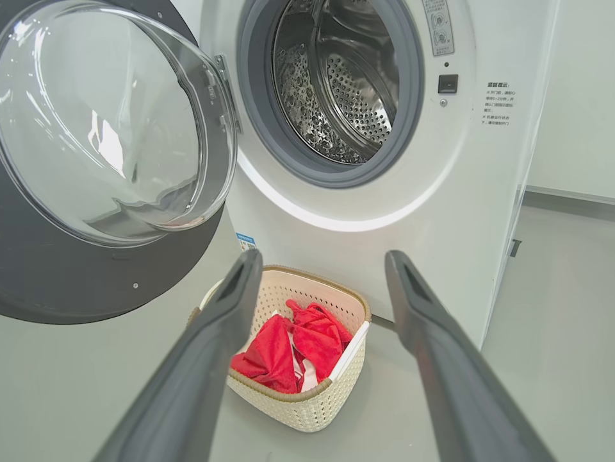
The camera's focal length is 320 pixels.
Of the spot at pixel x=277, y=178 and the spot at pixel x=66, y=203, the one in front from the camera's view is the spot at pixel x=66, y=203.
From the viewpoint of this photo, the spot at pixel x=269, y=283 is 66.4 centimetres away.
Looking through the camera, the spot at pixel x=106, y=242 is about 35.9 centimetres away.
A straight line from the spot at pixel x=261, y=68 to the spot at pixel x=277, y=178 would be 19.9 centimetres long.
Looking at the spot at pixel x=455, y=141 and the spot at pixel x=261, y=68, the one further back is the spot at pixel x=261, y=68.
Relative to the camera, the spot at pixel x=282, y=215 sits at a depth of 65.7 centimetres.
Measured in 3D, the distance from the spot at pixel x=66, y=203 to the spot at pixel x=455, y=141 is 44.3 centimetres.
